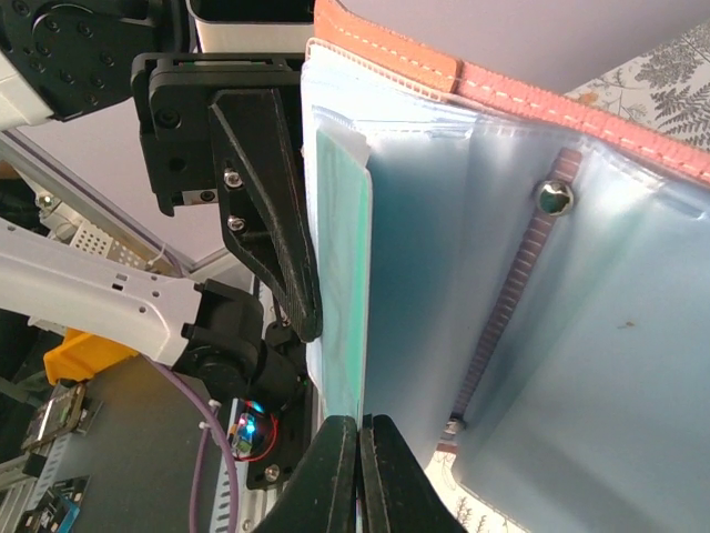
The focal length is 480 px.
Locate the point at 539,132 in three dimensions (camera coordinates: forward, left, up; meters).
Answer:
(0.078, -0.030, 0.022)

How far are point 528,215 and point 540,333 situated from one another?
0.03m

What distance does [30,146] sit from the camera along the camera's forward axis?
2.114 feet

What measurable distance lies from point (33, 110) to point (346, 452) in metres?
0.26

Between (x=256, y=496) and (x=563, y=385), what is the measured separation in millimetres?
423

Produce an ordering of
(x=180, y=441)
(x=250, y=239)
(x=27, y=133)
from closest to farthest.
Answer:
(x=250, y=239) < (x=180, y=441) < (x=27, y=133)

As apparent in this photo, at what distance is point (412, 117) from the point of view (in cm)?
8.4

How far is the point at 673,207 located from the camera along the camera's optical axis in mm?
73

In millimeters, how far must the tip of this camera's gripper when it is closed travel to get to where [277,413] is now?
411

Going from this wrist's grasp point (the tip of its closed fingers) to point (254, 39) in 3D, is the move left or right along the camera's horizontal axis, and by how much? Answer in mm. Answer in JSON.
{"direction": "left", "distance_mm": 35}

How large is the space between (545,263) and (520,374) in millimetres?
31

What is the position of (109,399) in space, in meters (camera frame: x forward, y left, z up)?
(0.710, 0.369, -0.199)

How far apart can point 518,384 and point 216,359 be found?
0.34 m

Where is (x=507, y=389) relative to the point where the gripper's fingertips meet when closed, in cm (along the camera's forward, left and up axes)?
(1.8, -3.4, 0.6)

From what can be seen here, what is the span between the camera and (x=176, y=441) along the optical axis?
0.57 meters

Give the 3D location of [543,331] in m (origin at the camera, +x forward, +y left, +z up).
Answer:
(0.099, -0.039, -0.014)

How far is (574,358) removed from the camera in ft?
0.32

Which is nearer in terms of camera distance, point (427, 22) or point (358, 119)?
point (358, 119)

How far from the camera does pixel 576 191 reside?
80 mm

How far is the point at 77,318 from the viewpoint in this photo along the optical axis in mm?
376

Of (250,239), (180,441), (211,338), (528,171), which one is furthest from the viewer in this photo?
(180,441)

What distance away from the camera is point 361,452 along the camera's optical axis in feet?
0.26

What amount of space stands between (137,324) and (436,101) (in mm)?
362

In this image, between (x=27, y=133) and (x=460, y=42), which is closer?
(x=460, y=42)

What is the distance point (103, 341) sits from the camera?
706 millimetres

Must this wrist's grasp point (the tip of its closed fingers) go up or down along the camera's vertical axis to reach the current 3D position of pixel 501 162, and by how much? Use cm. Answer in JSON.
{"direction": "up", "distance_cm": 5.3}
